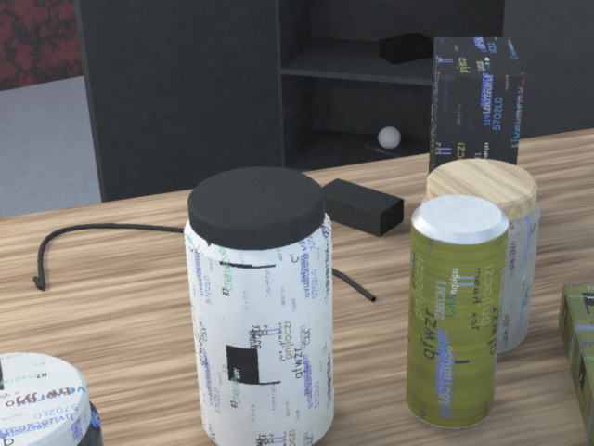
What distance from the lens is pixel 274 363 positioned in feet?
1.68

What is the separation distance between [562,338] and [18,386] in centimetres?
38.7

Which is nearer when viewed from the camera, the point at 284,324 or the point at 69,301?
the point at 284,324

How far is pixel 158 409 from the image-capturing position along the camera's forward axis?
1.945ft

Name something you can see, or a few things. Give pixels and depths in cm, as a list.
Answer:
- can (455, 309): 52.4 cm

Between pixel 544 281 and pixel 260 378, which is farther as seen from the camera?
pixel 544 281

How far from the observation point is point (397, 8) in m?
1.64

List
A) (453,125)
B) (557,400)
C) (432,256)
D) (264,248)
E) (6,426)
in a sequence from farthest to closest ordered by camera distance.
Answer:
(453,125), (557,400), (432,256), (264,248), (6,426)

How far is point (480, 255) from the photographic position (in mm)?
508

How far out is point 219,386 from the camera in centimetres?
52.9

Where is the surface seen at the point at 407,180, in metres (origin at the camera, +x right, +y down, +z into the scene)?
(0.101, -0.039, 0.871)

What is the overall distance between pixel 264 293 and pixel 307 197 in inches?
2.19

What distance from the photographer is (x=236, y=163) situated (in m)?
1.56

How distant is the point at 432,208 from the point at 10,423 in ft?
0.85

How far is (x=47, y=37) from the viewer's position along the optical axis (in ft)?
10.18

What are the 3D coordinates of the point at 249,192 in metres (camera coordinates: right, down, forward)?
(-0.026, -0.016, 0.510)

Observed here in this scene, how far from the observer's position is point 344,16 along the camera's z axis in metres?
1.68

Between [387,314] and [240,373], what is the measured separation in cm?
18.8
